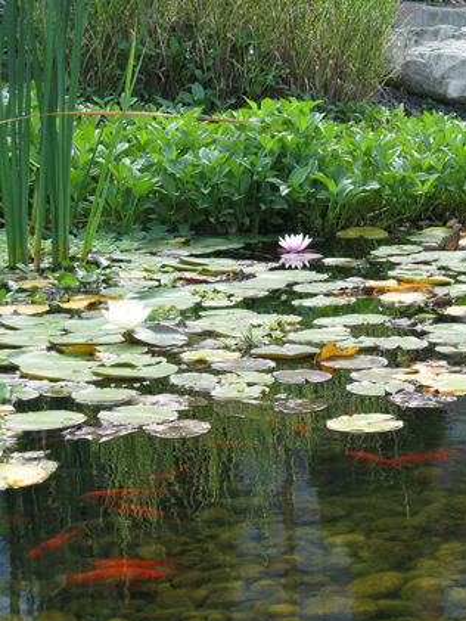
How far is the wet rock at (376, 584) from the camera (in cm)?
726.2
